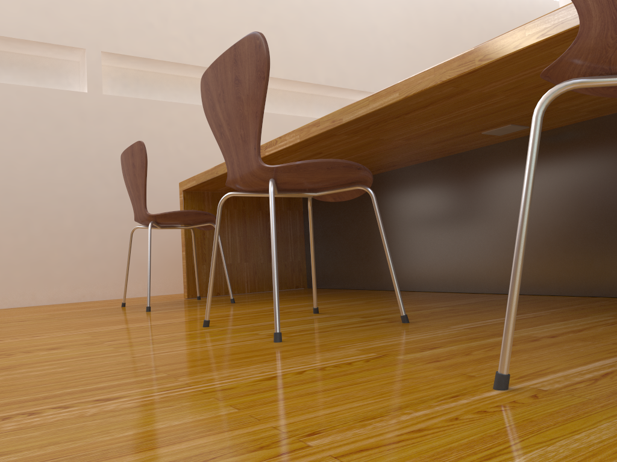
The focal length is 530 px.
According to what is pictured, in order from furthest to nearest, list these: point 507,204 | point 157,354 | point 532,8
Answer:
point 532,8 → point 507,204 → point 157,354

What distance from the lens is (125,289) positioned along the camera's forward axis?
243cm

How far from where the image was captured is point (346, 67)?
4133 mm

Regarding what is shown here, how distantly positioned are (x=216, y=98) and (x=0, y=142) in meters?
2.03

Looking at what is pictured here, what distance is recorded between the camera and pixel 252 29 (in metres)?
3.72

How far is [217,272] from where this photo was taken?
2830 millimetres

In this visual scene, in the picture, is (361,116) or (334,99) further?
(334,99)

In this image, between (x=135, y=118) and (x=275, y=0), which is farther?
(x=275, y=0)

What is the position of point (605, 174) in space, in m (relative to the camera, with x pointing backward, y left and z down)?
(-1.64, -0.91, -0.17)

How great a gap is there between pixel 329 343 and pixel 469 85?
0.69 meters

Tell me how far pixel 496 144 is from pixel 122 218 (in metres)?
2.16

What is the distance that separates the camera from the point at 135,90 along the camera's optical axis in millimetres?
3471

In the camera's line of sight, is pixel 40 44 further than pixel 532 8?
No

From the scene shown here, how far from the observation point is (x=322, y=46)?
4026 millimetres

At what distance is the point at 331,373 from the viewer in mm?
787

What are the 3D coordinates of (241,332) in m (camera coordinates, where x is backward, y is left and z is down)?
(-1.30, 0.16, 0.25)

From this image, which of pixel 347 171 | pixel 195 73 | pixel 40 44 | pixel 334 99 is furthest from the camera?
pixel 334 99

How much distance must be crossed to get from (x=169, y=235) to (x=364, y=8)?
2.43 m

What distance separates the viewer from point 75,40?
3089 mm

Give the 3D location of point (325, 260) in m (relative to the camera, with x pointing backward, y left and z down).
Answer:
(-2.95, -0.09, 0.16)

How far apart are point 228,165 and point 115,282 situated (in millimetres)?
1994

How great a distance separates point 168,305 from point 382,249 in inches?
40.0

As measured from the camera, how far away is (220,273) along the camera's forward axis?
9.31ft
